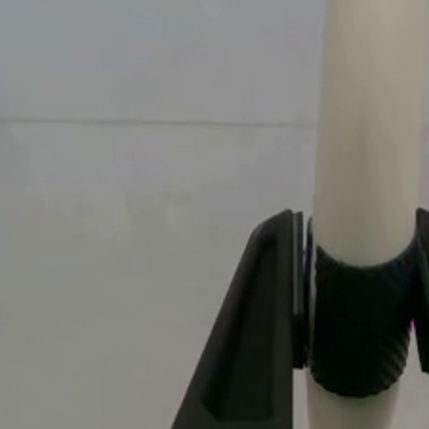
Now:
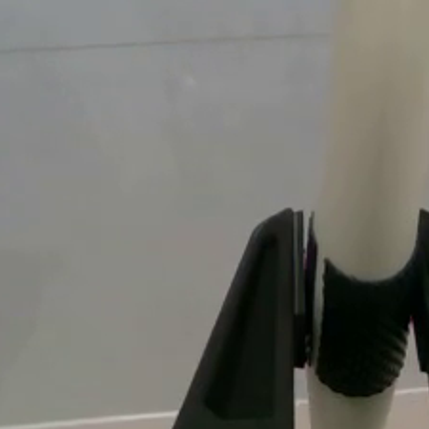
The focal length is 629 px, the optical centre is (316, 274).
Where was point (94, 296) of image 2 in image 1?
[47, 363]
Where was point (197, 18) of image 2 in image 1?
[173, 102]
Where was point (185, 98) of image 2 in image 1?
[156, 175]
